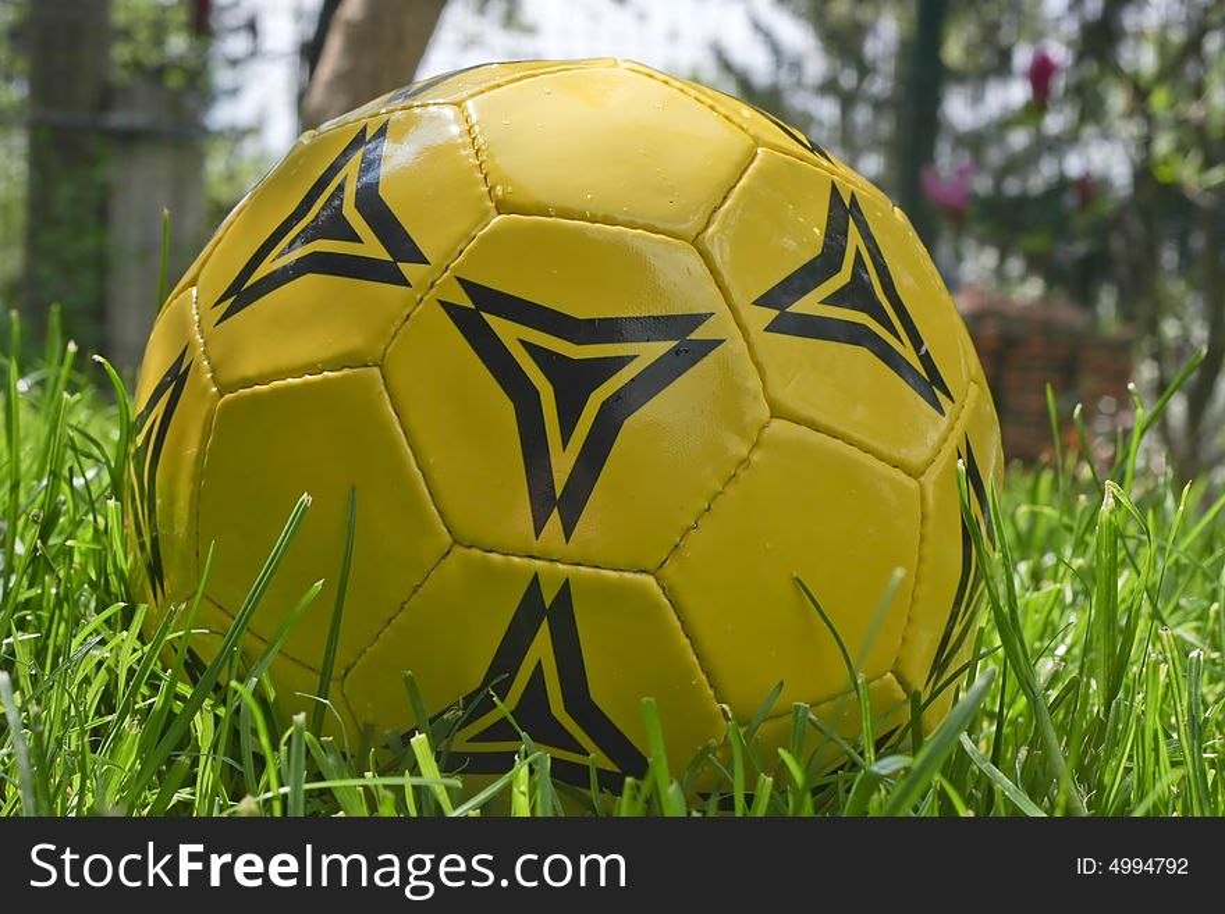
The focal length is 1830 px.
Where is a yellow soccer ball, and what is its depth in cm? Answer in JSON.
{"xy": [574, 422], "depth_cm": 44.6}
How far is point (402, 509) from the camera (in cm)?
44.8
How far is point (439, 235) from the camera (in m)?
0.466
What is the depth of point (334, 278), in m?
0.471
